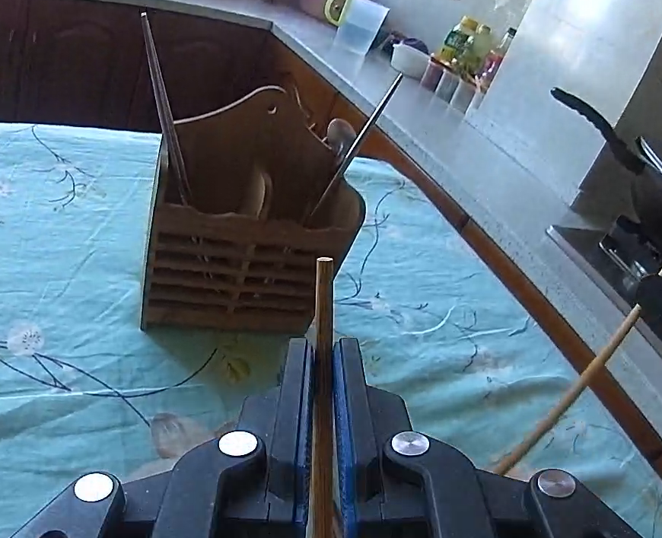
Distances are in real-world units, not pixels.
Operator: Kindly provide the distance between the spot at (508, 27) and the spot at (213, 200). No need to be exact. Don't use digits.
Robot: one hundred twenty-eight centimetres
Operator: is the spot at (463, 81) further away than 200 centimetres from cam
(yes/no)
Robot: no
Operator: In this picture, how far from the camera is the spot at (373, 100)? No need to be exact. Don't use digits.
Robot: ninety-five centimetres
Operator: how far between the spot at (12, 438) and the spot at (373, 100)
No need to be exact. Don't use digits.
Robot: ninety centimetres
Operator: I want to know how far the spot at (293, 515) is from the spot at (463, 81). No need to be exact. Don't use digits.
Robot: one hundred twenty-six centimetres
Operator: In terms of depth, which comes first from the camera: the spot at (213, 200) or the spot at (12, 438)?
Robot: the spot at (12, 438)
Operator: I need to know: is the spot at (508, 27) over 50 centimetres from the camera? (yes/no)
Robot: yes
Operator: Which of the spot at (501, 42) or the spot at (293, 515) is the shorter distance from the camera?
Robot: the spot at (293, 515)
